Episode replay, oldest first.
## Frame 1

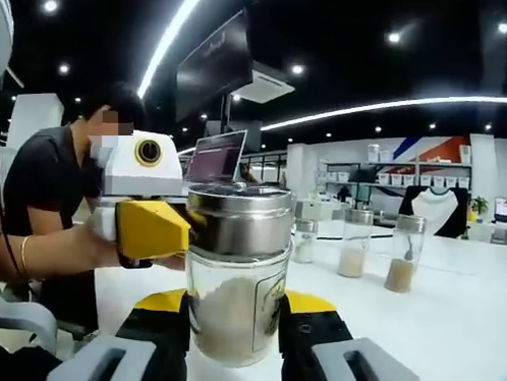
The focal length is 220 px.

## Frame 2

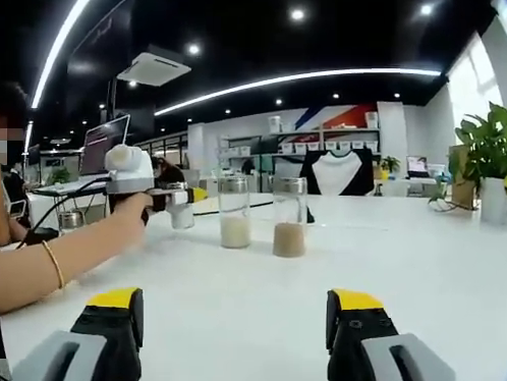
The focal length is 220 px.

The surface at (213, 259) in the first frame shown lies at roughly 72 mm from the camera.
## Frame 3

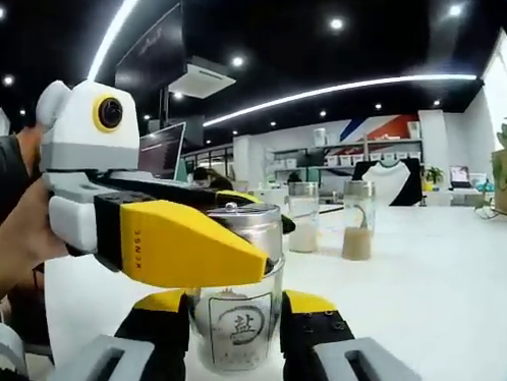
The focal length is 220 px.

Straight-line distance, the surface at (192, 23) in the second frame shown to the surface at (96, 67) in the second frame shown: 2385 mm.
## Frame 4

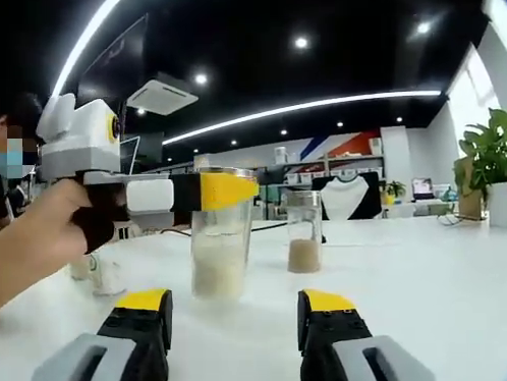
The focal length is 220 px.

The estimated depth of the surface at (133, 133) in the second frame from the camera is 1741 mm.
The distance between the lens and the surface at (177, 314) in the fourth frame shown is 180 mm.
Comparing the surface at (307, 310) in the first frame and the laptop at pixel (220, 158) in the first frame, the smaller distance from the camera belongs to the surface at (307, 310) in the first frame.
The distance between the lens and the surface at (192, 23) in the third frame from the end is 2156 mm.
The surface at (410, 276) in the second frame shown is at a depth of 214 mm.
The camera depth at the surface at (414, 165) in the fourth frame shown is 3941 mm.
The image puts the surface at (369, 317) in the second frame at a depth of 73 mm.
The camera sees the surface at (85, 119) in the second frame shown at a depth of 4059 mm.
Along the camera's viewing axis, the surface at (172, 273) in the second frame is 269 mm out.
